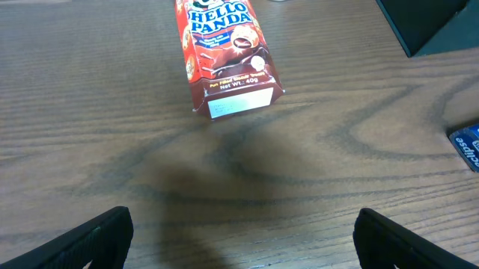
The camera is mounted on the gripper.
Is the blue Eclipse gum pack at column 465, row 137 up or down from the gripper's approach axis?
Shift down.
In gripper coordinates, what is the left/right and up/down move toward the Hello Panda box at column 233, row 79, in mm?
Move the gripper 5 millimetres to the left and 26 millimetres up.
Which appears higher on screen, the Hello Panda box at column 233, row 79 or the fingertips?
In the shot, the Hello Panda box at column 233, row 79 appears higher than the fingertips.
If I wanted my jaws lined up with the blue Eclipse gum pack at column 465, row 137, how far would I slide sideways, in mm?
Estimate: 202 millimetres to the right.
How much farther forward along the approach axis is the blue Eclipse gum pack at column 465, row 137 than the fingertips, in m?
0.122 metres more.
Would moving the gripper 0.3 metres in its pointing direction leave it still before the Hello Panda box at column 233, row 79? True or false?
False.
